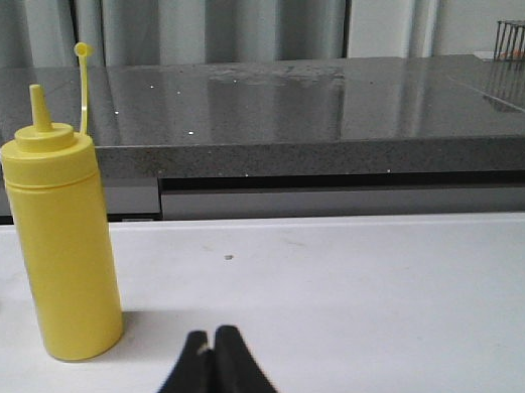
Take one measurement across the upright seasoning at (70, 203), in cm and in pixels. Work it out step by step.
Real span ~ 6.0 cm
Opposite edges: (12, 210), (104, 199)
Apparent span = sqrt((104 - 12)**2 + (210 - 199)**2) = 93 px
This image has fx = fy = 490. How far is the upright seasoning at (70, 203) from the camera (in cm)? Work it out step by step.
Distance from the camera = focal length * real span / apparent span = 490 * 6.0 / 93 = 31.6 cm
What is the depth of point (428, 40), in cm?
105.9
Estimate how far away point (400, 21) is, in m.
1.05
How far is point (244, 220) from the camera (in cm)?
59.5
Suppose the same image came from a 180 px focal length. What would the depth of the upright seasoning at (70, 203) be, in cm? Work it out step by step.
Distance from the camera = focal length * real span / apparent span = 180 * 6.0 / 93 = 11.6 cm
